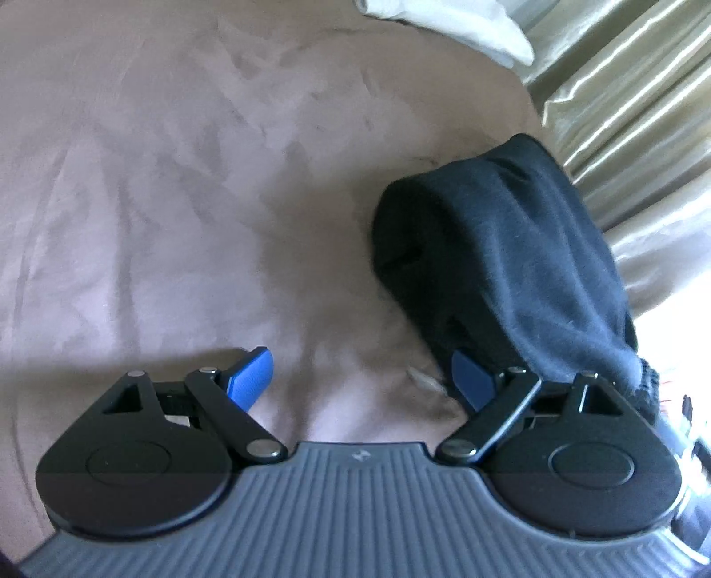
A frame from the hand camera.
Find the depth of the surface at <440, 199>. Use centimeters. Answer in JSON. -> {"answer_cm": 16.6}
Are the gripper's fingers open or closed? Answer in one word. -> Open
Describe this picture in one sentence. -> A gripper with blue-tipped fingers is over a pinkish-brown sheet with a dark navy cloth item lying on it, and shiny pale fabric hangs at the upper right.
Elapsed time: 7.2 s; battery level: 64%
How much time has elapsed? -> The elapsed time is 7.2 s.
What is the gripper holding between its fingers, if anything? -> Nothing
